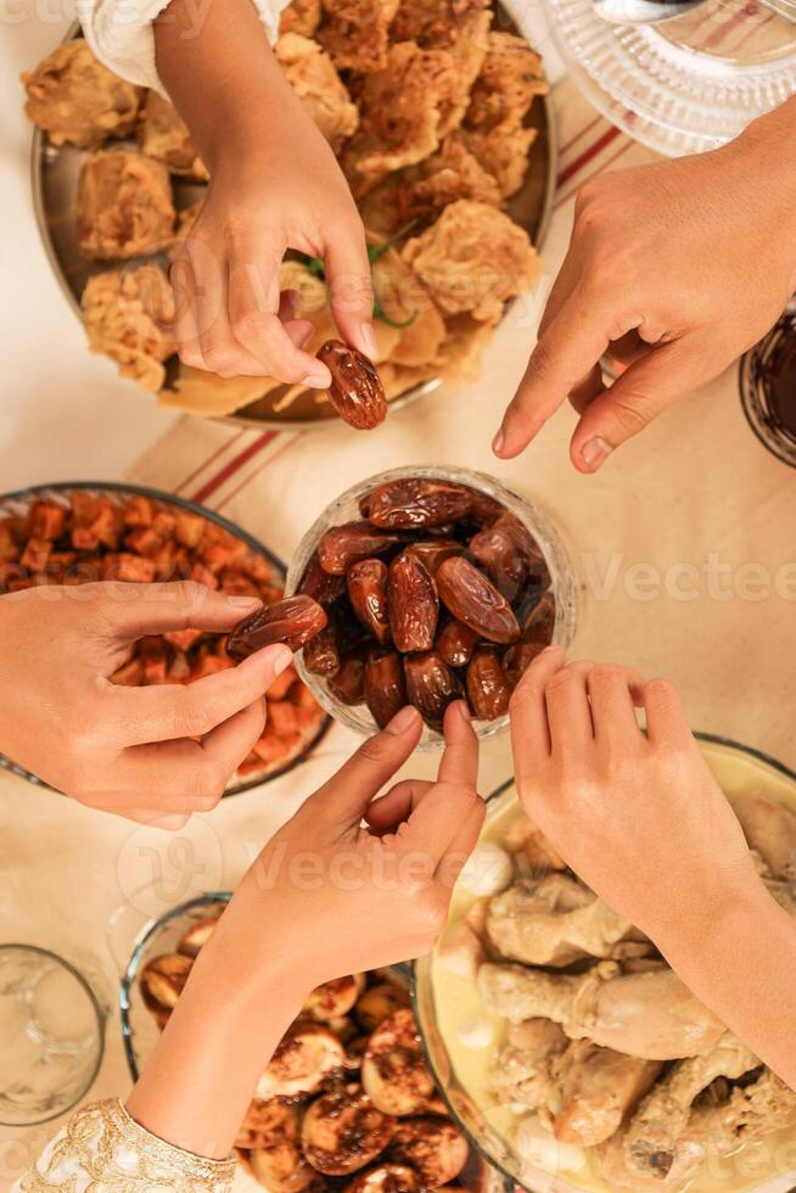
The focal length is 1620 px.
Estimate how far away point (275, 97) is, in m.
0.626
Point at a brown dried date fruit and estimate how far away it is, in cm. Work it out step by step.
Pixel: (418, 503)
Edge pixels: (368, 507), (471, 499)
Span in pixels = √((471 − 368)² + (507 − 499)²) = 103 px
True span ≈ 4.2 cm
Depth = focal length × true span / span in pixels = 1620 × 4.2 / 103 = 66.1 cm
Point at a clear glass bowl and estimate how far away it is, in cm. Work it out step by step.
Pixel: (475, 482)
Edge pixels: (297, 655), (555, 526)
Span in pixels = √((555 − 297)² + (655 − 526)²) = 288 px
True span ≈ 11.8 cm
Depth = focal length × true span / span in pixels = 1620 × 11.8 / 288 = 66.4 cm
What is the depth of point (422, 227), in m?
0.713
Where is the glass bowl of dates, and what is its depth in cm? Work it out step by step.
Pixel: (430, 598)
Edge pixels: (298, 666), (556, 532)
Span in pixels = √((556 − 298)² + (666 − 532)²) = 291 px
True span ≈ 11.6 cm
Depth = focal length × true span / span in pixels = 1620 × 11.6 / 291 = 64.6 cm
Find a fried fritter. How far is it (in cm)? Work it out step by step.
Pixel: (398, 113)
Edge pixels: (356, 192), (432, 50)
Span in pixels = √((432 − 356)² + (192 − 50)²) = 161 px
True span ≈ 6.9 cm
Depth = focal length × true span / span in pixels = 1620 × 6.9 / 161 = 69.4 cm
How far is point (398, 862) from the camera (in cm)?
60.1
